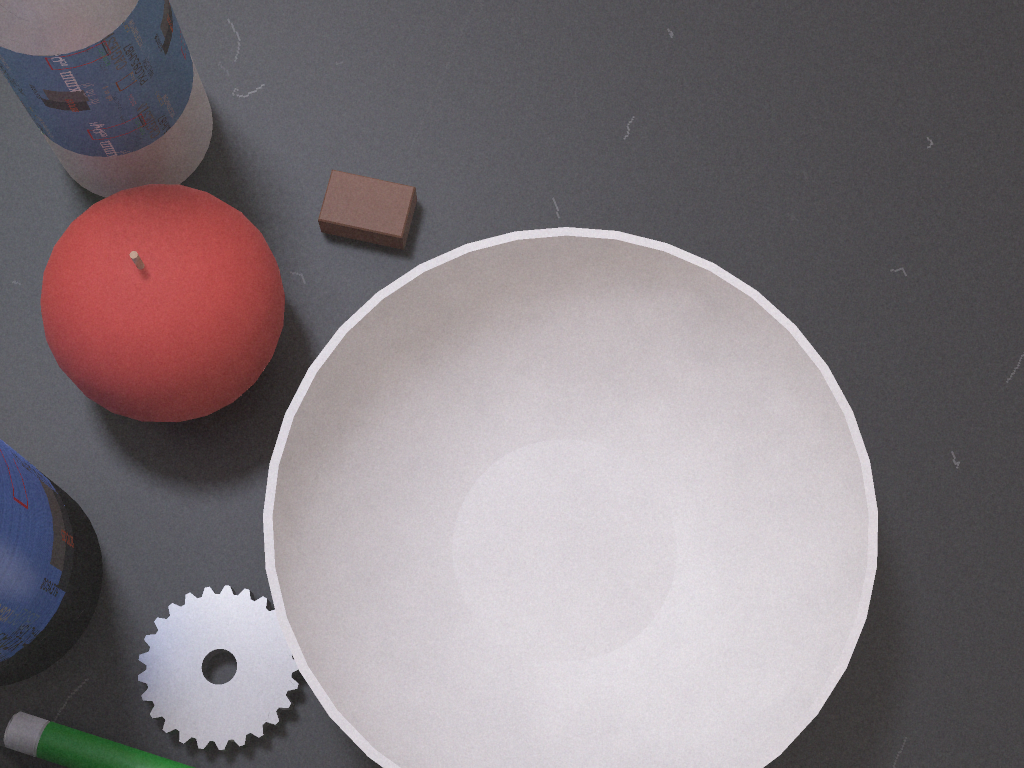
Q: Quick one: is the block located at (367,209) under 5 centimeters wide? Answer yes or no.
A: Yes
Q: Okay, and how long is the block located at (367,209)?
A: 3.3 centimeters
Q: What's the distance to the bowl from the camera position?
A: 57.1 centimeters
